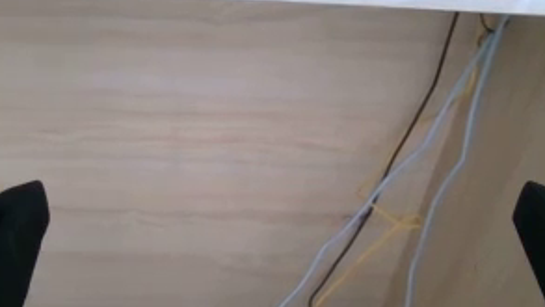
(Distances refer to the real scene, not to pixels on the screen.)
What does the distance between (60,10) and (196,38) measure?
16.7 cm

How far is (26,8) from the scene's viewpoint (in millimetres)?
746

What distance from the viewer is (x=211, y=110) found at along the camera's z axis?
86.6cm

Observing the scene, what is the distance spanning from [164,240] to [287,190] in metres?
0.23

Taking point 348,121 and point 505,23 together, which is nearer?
point 505,23

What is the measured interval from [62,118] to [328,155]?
38.7 cm

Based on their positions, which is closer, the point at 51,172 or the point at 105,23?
the point at 105,23

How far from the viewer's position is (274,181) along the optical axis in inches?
37.63

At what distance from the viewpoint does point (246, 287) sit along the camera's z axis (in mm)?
1116

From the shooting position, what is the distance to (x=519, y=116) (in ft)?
2.42

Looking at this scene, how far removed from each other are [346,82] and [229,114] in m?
0.17

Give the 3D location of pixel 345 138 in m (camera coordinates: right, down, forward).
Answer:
(0.103, -0.018, 0.916)

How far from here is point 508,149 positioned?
0.76 meters

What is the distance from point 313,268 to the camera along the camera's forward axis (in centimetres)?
108.8

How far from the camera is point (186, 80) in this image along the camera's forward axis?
832 millimetres

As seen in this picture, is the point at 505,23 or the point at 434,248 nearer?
the point at 505,23

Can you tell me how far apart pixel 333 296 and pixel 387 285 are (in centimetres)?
10.1

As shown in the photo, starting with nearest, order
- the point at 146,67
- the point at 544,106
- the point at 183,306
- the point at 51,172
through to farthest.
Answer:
the point at 544,106 < the point at 146,67 < the point at 51,172 < the point at 183,306

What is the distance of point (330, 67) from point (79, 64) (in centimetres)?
32.8

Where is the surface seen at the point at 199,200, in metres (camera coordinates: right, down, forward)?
(-0.117, 0.077, 0.969)

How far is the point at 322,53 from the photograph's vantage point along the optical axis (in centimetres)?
82.4

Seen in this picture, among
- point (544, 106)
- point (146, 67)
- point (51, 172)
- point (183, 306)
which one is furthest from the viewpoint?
point (183, 306)

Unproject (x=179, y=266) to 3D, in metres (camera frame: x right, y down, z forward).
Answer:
(-0.167, 0.203, 1.068)
